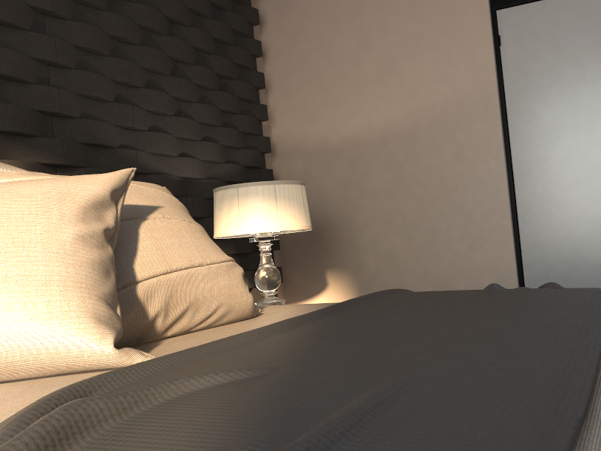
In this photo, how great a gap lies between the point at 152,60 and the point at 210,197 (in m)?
0.74

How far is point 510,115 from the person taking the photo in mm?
3538

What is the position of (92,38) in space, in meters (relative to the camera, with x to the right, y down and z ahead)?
(-0.85, -0.77, 2.79)

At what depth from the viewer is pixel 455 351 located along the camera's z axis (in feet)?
2.88

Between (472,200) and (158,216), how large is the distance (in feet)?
7.97

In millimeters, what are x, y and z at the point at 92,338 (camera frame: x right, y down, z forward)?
(-330, 181, 1084)

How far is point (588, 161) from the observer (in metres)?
3.34

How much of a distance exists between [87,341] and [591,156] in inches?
118

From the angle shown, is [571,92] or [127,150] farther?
[571,92]

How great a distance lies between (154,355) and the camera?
1.24 metres

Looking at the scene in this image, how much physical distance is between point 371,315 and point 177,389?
2.06ft

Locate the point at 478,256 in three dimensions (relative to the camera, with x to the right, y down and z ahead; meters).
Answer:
(1.00, 0.18, 3.58)

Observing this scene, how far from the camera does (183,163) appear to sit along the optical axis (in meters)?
3.27

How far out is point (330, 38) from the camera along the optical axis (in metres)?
4.01

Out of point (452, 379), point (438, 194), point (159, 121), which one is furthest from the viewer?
point (438, 194)

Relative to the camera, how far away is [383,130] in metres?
3.85

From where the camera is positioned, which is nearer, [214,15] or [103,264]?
[103,264]

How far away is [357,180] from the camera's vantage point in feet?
12.9

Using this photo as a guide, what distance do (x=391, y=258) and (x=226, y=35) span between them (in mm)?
1587

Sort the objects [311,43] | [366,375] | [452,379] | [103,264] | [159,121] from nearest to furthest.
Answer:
[452,379] → [366,375] → [103,264] → [159,121] → [311,43]

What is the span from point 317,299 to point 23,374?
303 cm

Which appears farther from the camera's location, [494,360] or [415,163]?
[415,163]

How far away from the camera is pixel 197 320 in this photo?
5.00 feet
